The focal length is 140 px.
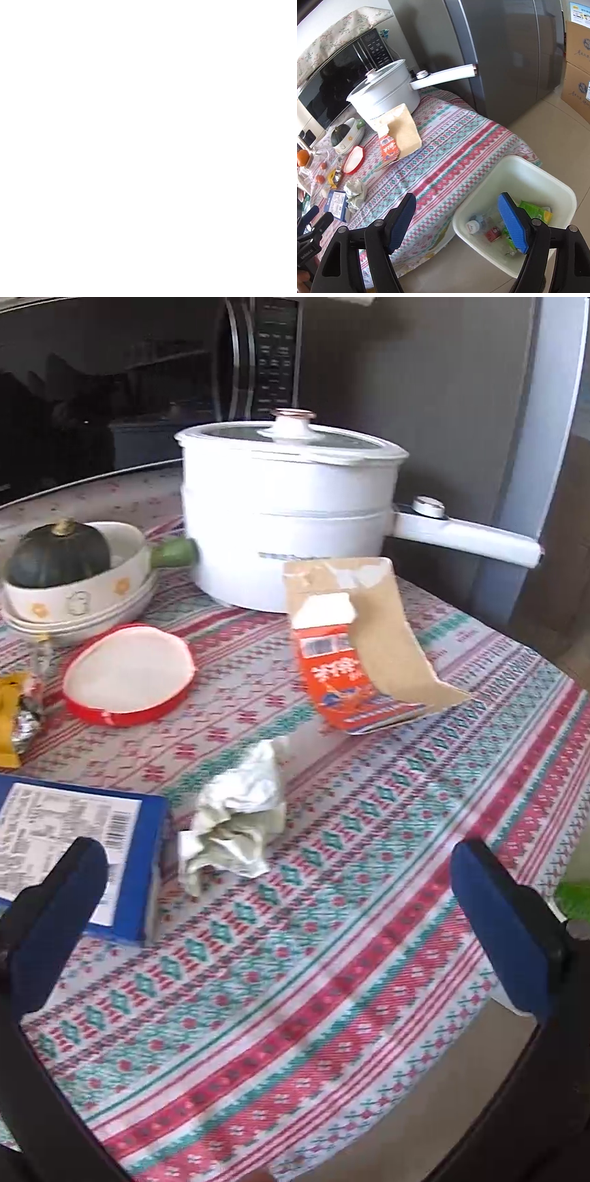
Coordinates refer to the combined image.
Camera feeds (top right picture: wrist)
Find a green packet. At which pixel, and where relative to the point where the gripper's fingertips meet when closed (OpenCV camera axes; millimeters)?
(535,210), offset (252, 134, 182)

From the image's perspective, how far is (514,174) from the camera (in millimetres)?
320

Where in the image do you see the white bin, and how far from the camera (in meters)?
[558, 187], 0.220 meters

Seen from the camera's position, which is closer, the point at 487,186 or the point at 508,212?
the point at 508,212

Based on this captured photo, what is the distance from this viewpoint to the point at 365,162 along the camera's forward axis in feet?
1.32

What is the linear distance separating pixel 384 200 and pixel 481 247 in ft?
0.79

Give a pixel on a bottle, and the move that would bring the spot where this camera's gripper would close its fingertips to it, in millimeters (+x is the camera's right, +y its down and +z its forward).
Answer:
(477,223), offset (63, 134, 160)

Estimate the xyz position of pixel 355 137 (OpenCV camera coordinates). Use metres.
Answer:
(-0.339, -0.043, 0.454)

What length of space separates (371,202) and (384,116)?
0.24m

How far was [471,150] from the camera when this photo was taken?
0.947 ft

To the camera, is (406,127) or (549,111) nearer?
(406,127)

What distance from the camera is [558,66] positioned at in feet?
1.92

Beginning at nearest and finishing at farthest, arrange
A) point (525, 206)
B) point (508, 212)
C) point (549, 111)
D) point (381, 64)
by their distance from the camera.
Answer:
point (508, 212), point (525, 206), point (381, 64), point (549, 111)

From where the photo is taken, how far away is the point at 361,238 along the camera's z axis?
2.30 inches

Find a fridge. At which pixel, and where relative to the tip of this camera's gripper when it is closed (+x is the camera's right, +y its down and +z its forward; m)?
(501,56), offset (0.177, -0.367, 0.254)

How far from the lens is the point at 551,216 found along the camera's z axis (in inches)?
9.02

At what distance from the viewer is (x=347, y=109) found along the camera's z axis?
1.766 ft

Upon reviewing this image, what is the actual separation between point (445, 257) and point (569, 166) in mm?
672

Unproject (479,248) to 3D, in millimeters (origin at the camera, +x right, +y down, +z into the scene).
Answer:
(64, 195, 207)

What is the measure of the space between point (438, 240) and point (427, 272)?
291 millimetres

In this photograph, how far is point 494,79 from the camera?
427 millimetres
